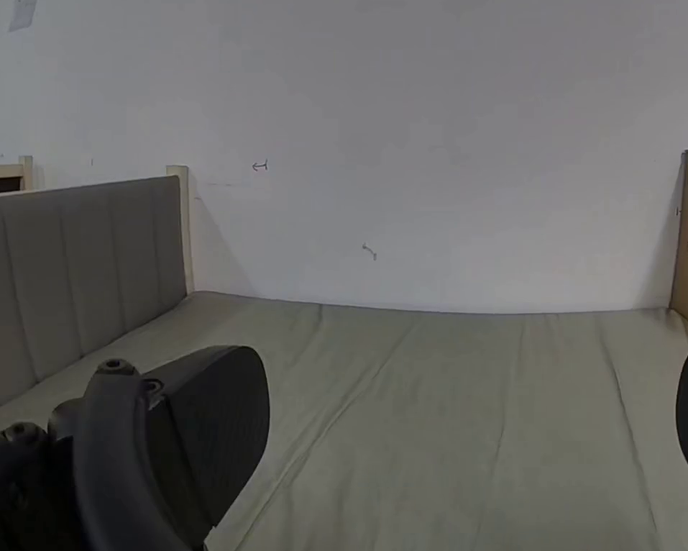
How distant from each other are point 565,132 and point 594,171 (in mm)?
142

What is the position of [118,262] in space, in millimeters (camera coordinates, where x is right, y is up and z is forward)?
(-568, -1, 958)

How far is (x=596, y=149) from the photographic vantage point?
3.022 ft

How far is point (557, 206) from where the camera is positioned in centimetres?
99.5

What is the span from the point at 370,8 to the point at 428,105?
325mm

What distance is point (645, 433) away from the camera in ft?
1.745

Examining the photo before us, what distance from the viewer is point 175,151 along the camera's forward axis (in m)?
1.231

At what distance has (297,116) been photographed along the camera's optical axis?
1.100m

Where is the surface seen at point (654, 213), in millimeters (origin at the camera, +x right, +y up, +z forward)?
(882, 137, 929)

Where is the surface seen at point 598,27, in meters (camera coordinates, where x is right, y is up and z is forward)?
(0.676, 0.668, 0.810)

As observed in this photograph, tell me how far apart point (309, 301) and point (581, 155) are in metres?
0.896

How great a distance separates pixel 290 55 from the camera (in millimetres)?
1055

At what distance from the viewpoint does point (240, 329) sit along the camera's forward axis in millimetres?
1053

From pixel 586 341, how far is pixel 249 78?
116.5cm

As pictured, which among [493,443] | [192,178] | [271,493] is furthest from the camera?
[192,178]

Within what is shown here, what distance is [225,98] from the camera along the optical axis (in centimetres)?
113.9

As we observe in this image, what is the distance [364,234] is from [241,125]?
483 mm

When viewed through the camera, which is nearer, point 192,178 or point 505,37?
point 505,37

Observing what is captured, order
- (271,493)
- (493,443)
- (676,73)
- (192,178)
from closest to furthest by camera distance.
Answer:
(271,493), (493,443), (676,73), (192,178)

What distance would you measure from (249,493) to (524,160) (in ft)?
3.205

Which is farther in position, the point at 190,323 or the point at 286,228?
the point at 286,228

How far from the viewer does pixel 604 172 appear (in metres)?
0.933

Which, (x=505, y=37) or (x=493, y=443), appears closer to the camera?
(x=493, y=443)
